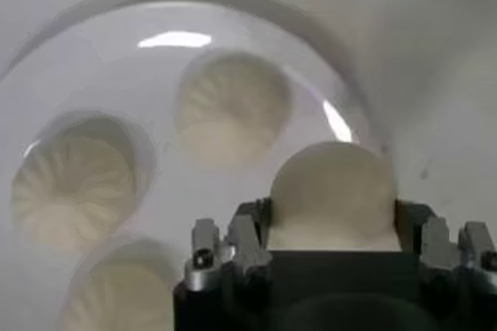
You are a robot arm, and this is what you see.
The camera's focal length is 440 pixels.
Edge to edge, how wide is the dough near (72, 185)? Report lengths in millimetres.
91

